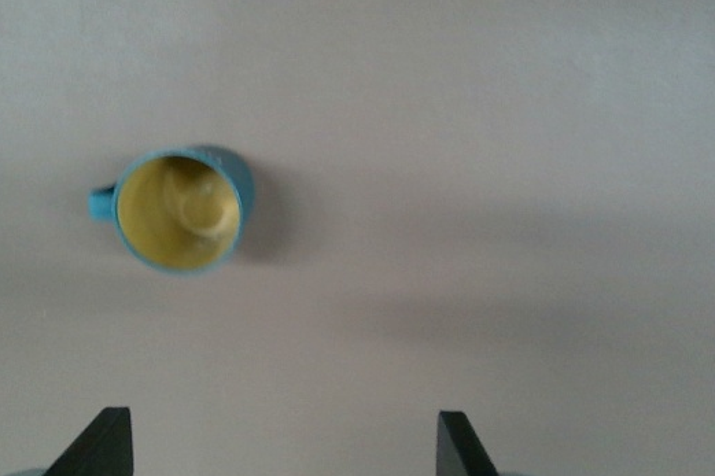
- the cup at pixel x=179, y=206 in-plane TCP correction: Left by 10.5 cm, then up by 4.7 cm.
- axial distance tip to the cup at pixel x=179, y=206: 27.8 cm.
